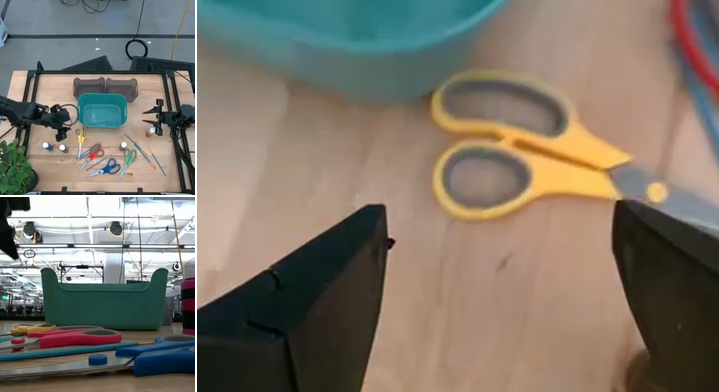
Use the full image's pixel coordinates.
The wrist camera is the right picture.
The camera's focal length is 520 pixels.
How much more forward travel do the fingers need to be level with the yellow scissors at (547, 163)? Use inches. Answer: Approximately 5.0 in.
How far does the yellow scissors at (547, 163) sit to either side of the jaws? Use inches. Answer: Right: 1.4 in.
